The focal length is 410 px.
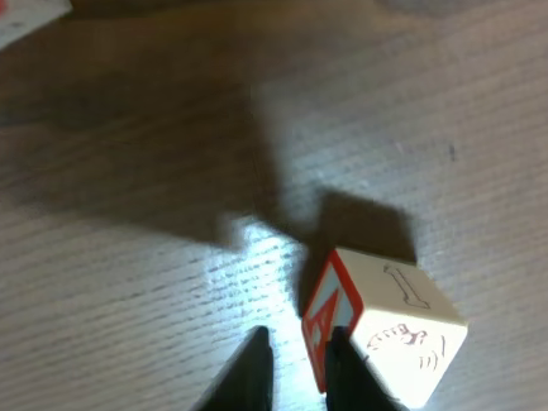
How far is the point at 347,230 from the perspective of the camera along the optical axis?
0.386 feet

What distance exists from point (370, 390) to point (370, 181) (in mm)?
60

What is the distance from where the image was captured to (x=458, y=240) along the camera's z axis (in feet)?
0.409

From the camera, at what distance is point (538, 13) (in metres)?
0.100

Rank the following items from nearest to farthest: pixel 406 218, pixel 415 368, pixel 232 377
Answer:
1. pixel 232 377
2. pixel 415 368
3. pixel 406 218

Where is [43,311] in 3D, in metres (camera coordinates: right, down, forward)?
(-0.062, 0.029, 0.114)

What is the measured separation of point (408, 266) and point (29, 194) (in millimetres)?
103

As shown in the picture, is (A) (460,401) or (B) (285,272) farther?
(A) (460,401)

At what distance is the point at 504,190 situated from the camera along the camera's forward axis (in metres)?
0.120

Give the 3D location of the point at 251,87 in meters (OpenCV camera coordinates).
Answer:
(-0.005, -0.028, 0.099)

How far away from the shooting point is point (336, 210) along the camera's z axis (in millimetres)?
114

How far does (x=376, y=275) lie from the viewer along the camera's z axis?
0.109 meters

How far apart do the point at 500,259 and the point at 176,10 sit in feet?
0.392

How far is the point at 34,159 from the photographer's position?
3.88 inches

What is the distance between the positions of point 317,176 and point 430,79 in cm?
3.8

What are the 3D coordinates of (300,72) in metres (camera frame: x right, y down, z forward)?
(0.007, -0.032, 0.099)

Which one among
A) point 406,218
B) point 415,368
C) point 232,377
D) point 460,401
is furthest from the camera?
point 460,401

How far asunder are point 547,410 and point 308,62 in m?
0.174

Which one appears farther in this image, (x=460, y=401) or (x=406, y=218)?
(x=460, y=401)

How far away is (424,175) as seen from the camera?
0.374ft

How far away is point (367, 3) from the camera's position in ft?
0.309

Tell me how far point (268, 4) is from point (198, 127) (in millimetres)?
32

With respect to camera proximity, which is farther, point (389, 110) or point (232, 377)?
point (389, 110)
